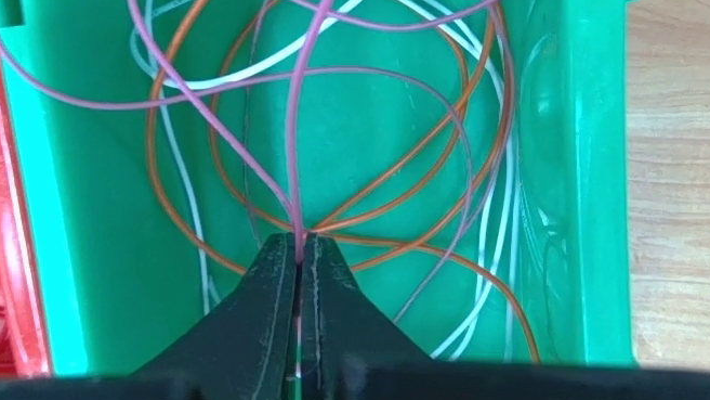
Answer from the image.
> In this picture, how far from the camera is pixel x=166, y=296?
185 millimeters
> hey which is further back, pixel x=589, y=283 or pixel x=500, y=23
pixel x=500, y=23
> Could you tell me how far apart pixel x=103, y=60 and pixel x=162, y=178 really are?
40 millimeters
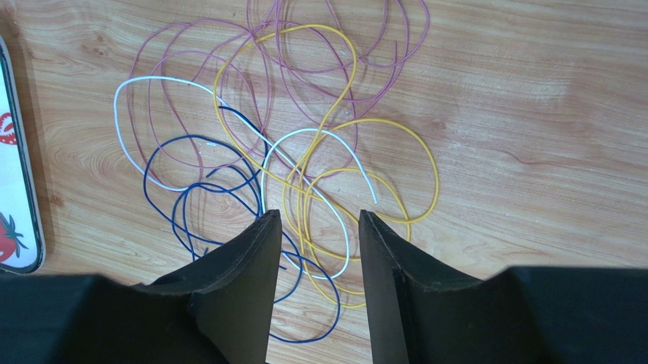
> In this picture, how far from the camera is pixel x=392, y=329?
76 millimeters
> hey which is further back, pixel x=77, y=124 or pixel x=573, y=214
pixel x=77, y=124
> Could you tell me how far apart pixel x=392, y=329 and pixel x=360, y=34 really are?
193 millimeters
